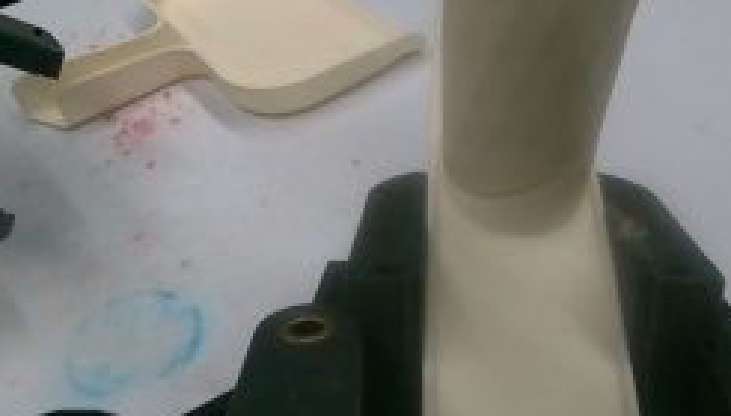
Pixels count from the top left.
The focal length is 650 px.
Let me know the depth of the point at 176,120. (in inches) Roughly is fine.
13 inches.
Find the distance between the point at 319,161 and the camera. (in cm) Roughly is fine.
30 centimetres.
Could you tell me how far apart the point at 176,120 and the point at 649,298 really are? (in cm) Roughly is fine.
30 centimetres.
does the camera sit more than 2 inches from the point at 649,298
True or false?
True.
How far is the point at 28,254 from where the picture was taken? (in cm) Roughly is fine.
29 centimetres.
